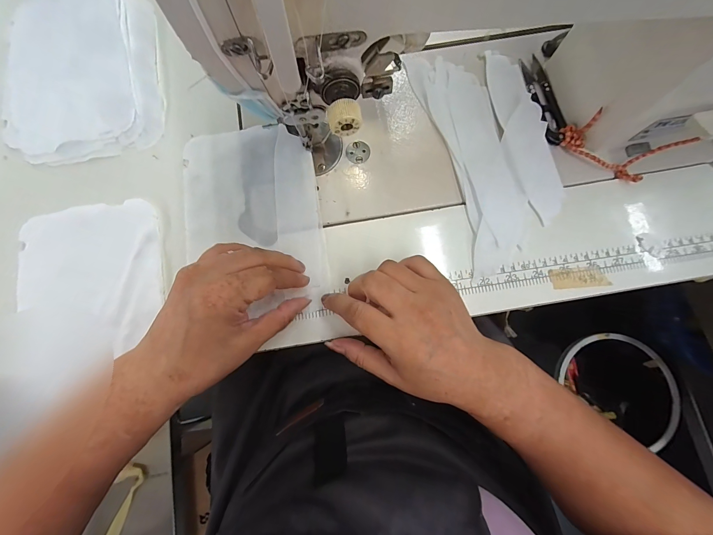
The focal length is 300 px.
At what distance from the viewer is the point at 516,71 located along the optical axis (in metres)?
0.32

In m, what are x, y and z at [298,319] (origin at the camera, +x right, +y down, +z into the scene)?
(-0.053, 0.047, 0.278)

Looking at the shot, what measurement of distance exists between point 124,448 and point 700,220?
512 mm

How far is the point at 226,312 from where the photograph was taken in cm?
19.8

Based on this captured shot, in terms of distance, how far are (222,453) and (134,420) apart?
251 millimetres

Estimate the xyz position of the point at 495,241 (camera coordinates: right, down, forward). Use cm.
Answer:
(12.9, -2.4, 28.5)

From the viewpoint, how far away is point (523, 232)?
0.944 ft

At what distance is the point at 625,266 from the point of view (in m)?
0.28

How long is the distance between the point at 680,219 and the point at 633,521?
26.3cm

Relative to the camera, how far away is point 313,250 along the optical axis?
29.0 cm

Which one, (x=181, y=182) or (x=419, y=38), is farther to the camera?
(x=181, y=182)

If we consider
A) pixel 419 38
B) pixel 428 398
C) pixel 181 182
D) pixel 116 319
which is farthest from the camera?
pixel 181 182

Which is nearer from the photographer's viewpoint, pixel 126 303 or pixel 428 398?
pixel 428 398

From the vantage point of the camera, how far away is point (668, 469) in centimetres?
23.1

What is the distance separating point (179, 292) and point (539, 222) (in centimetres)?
30.9

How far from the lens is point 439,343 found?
0.725ft

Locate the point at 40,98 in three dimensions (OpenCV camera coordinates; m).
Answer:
(-0.325, -0.174, 0.313)

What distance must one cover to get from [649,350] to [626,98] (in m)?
0.78

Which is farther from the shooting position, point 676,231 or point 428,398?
point 676,231

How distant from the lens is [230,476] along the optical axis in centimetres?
36.8

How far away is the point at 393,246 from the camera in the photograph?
0.942 feet

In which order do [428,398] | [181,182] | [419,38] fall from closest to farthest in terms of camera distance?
1. [419,38]
2. [428,398]
3. [181,182]

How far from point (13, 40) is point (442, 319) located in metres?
0.52
